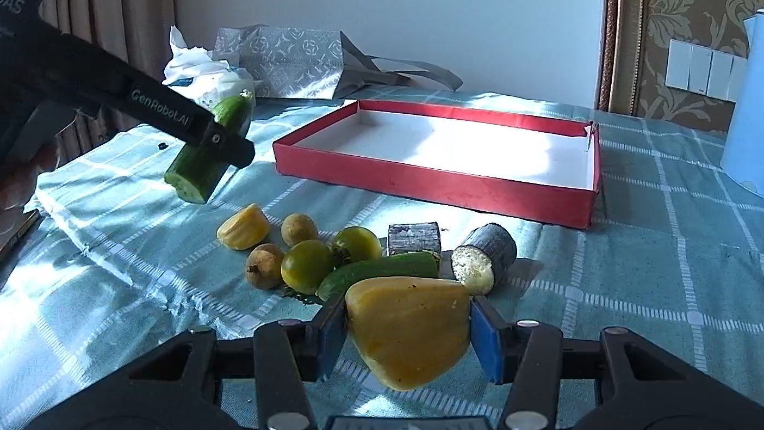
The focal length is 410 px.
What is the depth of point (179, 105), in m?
0.155
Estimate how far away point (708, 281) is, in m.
0.245
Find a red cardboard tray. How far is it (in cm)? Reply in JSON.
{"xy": [525, 166], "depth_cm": 41.6}
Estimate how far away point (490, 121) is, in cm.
49.1
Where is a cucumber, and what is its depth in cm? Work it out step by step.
Location: (422, 264)
Opposite edges: (319, 286), (439, 260)
Size in pixels = √((439 - 319)² + (286 - 260)²) = 123 px
Physical size ≈ 7.3 cm
Depth = focal length · physical size / size in pixels = 410 · 7.3 / 123 = 24.3 cm
